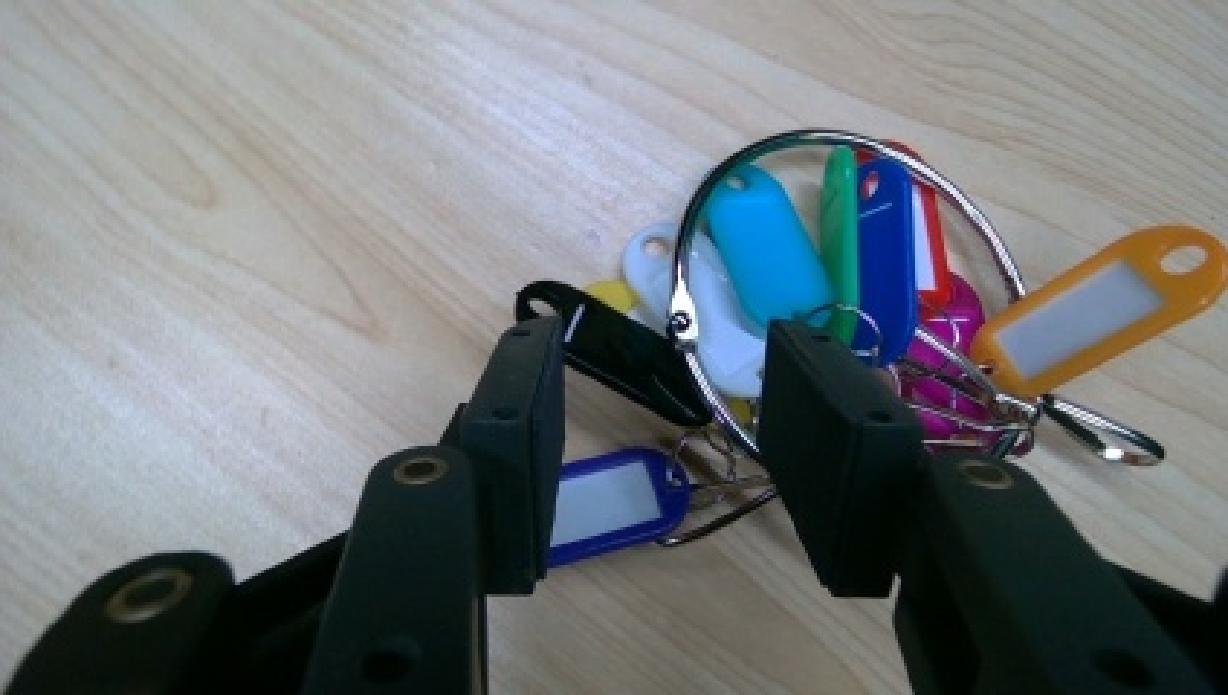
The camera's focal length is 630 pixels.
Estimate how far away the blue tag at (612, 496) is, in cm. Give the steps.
True size ≈ 2.0 cm
Edges: (601, 456), (626, 546)
Size in the image = √((626 - 601)² + (546 - 456)²) = 93 px
Distance = focal length · true size / size in the image = 630 · 2.0 / 93 = 13.5 cm
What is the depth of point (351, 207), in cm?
14.6
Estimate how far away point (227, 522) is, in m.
0.131
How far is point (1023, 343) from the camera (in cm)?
13.8
